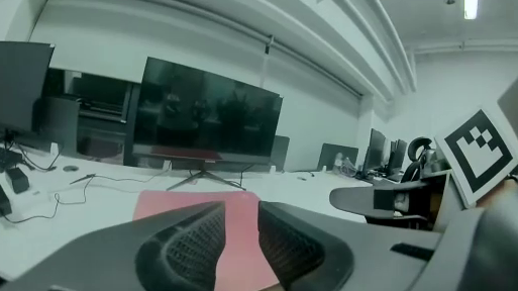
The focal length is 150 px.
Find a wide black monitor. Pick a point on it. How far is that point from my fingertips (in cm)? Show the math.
Where the fingertips would meet: at (256, 198), depth ≈ 11.0 cm
Wide black monitor: at (192, 113), depth ≈ 58.0 cm
Ahead = object depth − fingertip depth = 58.0 − 11.0 = 47.0 cm
Right of the fingertips ≈ -21.5 cm
Down from the fingertips ≈ -11.0 cm
Straight-line distance = √(ahead² + right² + down²) = √(47.0² + (-21.5)² + (-11.0)²) = 52.8 cm
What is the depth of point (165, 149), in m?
0.55
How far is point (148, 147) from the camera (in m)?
0.52
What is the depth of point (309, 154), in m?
1.56
